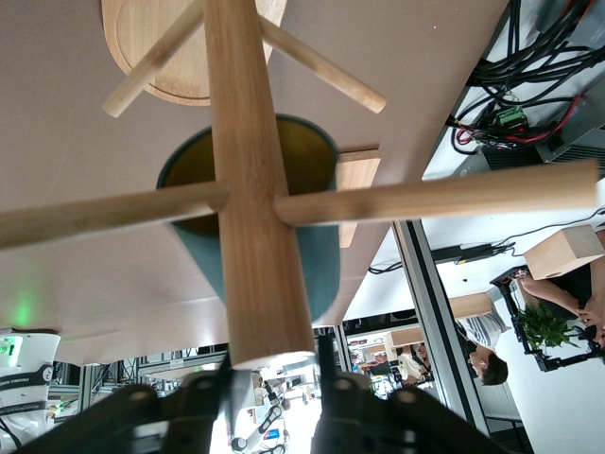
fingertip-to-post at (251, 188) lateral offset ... left 0.006 m
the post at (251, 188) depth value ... 0.115 m
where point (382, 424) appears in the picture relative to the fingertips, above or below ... below
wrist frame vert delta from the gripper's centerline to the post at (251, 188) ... up 0.080 m
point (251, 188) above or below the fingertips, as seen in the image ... above
